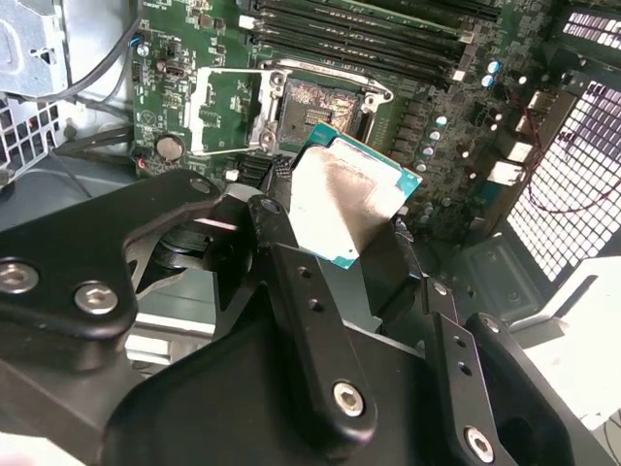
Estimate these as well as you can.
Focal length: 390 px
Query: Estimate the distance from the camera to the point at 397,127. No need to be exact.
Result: About 12 inches.
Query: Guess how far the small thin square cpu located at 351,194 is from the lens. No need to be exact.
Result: The camera is 6 inches from the small thin square cpu located at 351,194.
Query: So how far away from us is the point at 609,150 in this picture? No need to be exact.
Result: About 9 inches from the camera.
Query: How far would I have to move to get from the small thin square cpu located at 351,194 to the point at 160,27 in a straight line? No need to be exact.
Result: I'd say 8 inches.
